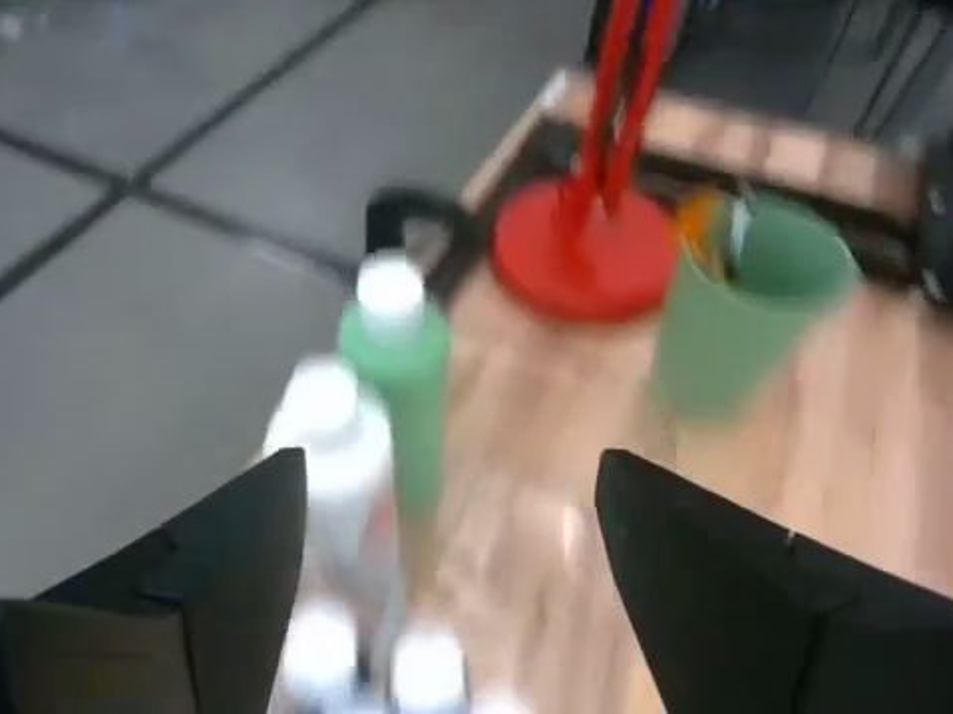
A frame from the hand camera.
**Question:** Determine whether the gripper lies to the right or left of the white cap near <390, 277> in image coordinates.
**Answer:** right

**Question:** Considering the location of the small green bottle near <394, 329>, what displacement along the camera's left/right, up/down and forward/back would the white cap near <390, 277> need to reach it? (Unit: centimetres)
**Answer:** right 0.2 centimetres, down 2.2 centimetres and back 0.2 centimetres

